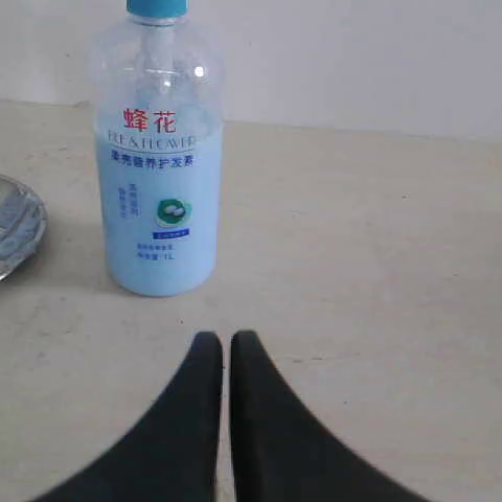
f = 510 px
> Please report the left/right offset of the blue bottle at (156, 188) from the gripper. (Unit: centimeters)
left 4.6
